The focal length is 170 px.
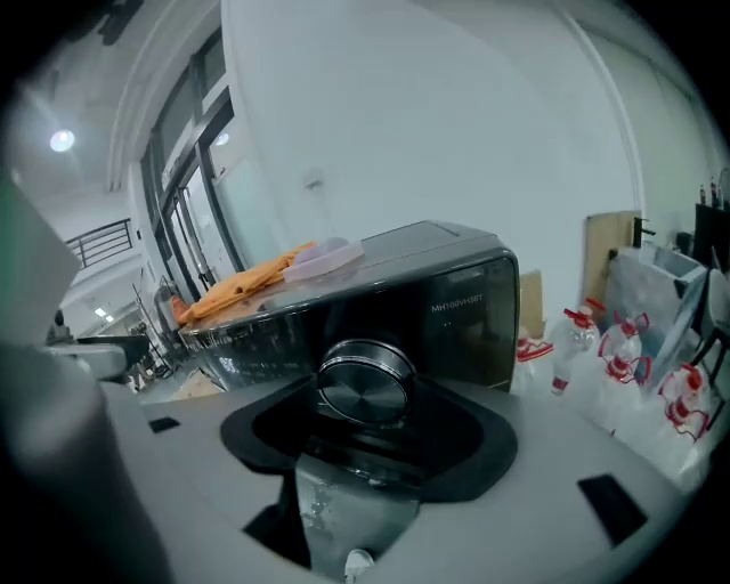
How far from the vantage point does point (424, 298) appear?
91mm

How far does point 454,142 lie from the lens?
547 mm

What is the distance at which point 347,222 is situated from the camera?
842mm

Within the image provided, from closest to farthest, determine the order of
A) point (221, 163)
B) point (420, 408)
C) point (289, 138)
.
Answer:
point (420, 408) < point (289, 138) < point (221, 163)

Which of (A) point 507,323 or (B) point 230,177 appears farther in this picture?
(B) point 230,177

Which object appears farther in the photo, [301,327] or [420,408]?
[301,327]

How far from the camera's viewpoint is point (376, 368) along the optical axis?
0.09 m

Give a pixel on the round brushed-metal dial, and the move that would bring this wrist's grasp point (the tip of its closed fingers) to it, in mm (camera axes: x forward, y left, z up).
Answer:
[363, 386], offset (-11, -7, -4)

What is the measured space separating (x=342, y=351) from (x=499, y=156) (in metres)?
0.95

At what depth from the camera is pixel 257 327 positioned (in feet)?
0.42

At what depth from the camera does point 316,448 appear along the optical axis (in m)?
0.16

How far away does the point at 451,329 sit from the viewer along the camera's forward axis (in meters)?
0.09

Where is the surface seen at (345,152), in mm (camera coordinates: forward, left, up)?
(690, 89, 661)

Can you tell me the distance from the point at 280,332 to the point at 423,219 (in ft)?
2.58

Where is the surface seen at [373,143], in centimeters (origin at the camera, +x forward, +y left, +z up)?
(64.1, -4.4, 67.1)

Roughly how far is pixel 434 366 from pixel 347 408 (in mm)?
68

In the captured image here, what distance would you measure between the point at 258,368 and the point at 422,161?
34.51 inches

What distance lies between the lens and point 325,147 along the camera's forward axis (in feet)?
2.29
